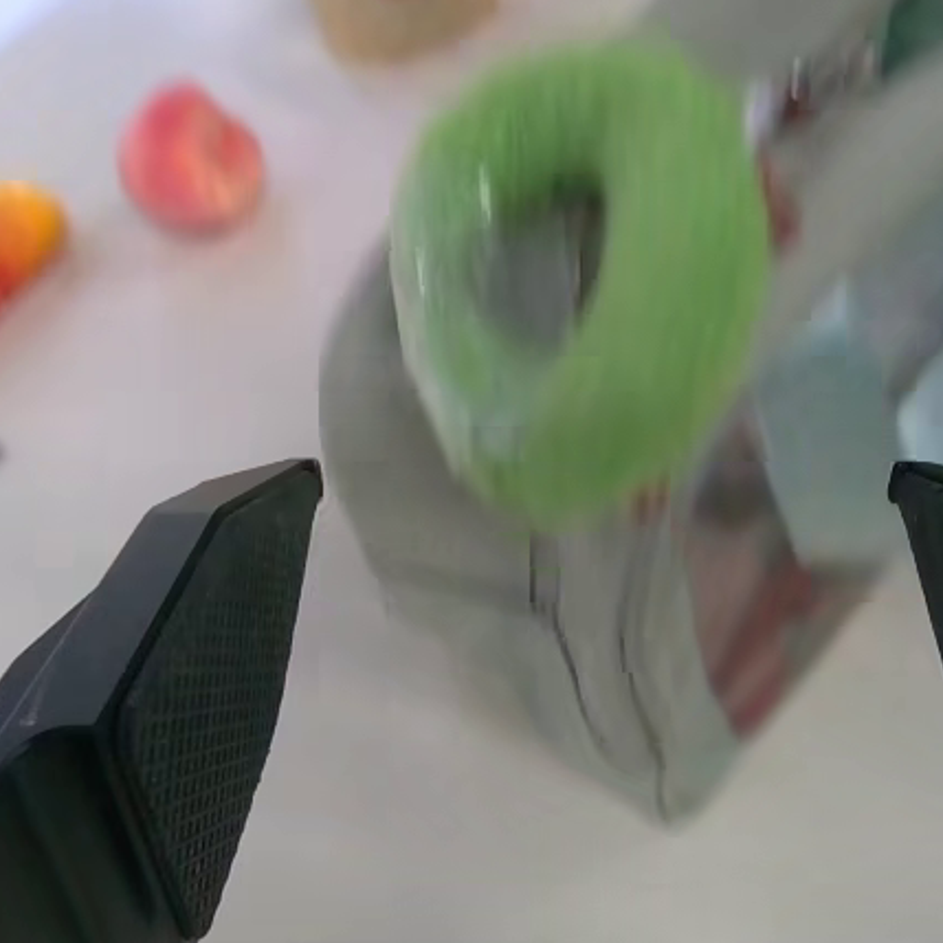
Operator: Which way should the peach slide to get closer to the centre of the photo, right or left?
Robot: right
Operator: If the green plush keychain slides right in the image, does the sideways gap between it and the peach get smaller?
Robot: no
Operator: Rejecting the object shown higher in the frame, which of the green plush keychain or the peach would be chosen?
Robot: the green plush keychain
